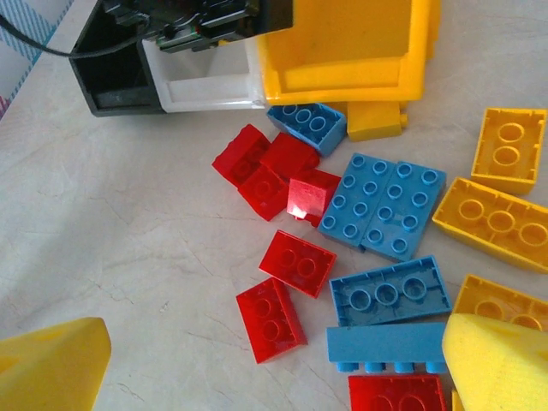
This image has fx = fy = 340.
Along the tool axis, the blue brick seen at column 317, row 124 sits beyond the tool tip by 205 mm.
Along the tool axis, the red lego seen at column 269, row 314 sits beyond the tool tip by 103 mm.
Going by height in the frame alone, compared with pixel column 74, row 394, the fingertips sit higher.
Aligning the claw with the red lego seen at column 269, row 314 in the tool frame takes 2 mm to the left and 93 mm down.
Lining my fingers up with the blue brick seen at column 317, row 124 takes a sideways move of 36 mm to the right.
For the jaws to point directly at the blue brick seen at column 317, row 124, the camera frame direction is up.
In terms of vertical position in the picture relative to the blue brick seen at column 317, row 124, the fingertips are further down.
